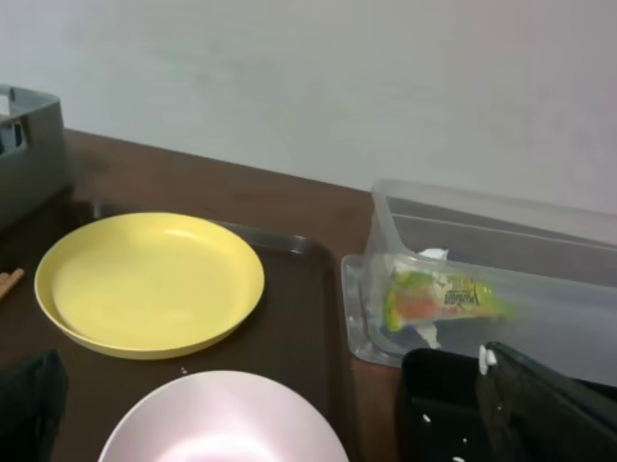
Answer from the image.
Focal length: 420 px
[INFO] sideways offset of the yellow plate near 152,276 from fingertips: Left: 101 millimeters
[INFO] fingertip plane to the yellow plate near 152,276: 248 millimeters
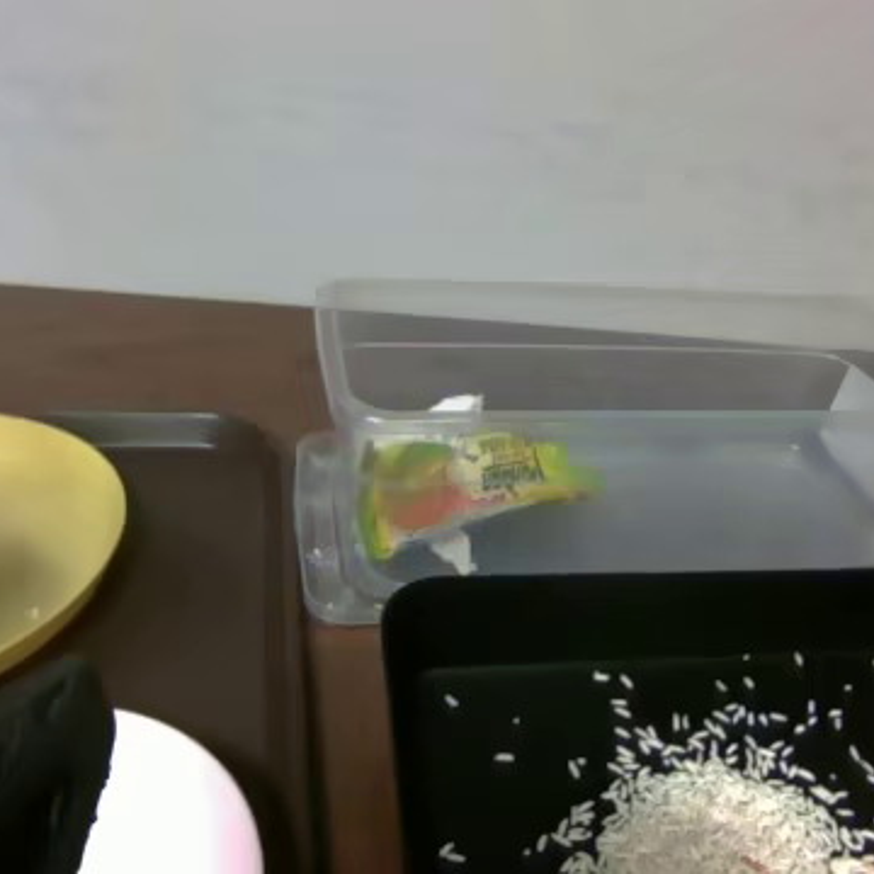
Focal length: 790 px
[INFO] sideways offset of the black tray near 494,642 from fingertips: Right: 3 millimeters
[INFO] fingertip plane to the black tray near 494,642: 179 millimeters
